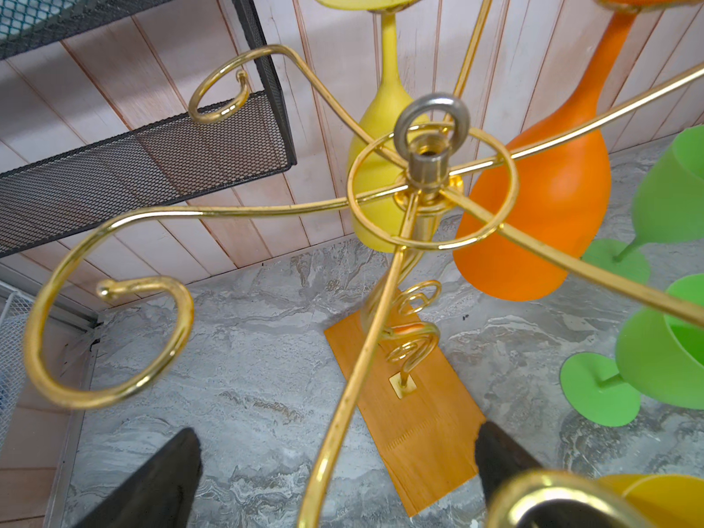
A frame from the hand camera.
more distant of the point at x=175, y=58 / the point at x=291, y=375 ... the point at x=291, y=375
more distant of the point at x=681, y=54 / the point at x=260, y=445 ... the point at x=681, y=54
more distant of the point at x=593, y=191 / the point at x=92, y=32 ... the point at x=92, y=32
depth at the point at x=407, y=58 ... 32.6 cm
